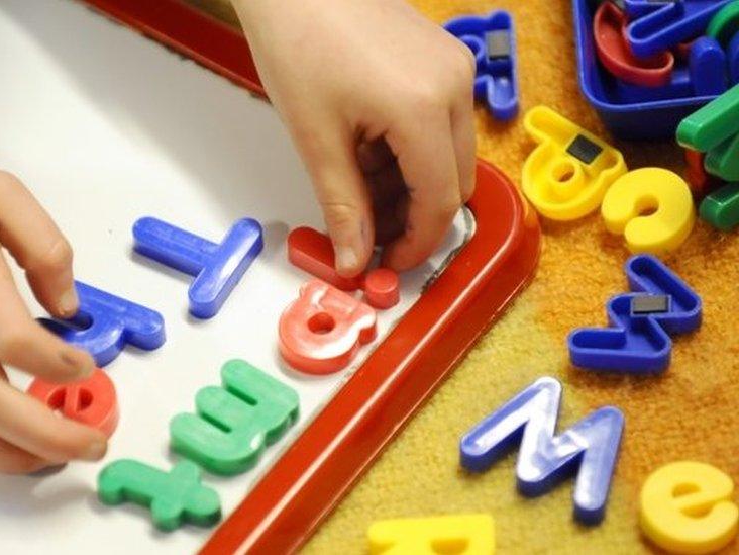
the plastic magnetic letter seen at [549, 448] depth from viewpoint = 51.9 cm
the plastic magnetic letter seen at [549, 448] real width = 3.8 cm
